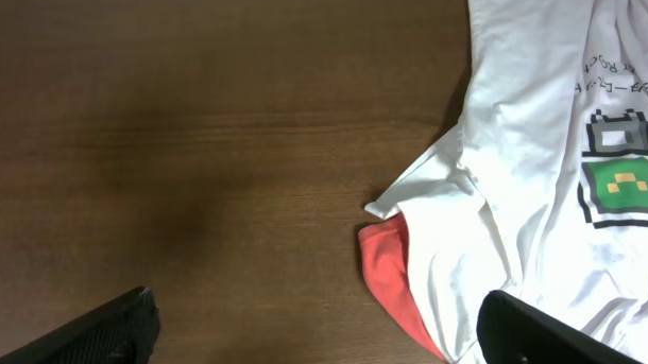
Give a pixel on the white shirt, and its distance along the optical axis in mm. -> (543, 150), 341 millimeters
